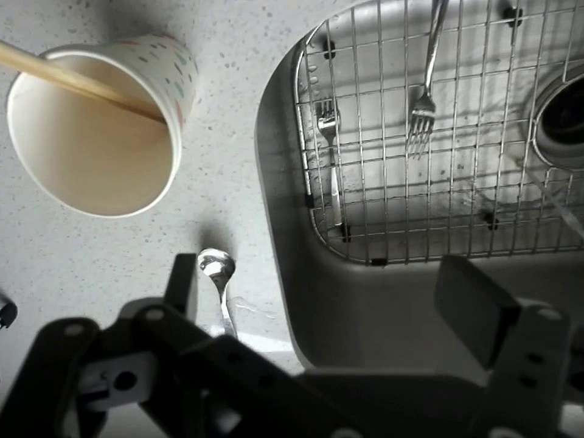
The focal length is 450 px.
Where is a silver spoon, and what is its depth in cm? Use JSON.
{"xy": [216, 262], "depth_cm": 39.4}
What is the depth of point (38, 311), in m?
0.469
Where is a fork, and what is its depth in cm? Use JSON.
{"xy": [327, 111], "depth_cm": 53.8}
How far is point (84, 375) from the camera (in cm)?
9.6
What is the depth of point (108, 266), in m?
0.423
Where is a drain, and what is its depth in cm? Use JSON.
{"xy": [576, 114], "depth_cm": 52.2}
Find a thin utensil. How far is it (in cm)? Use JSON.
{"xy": [38, 66], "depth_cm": 19.5}
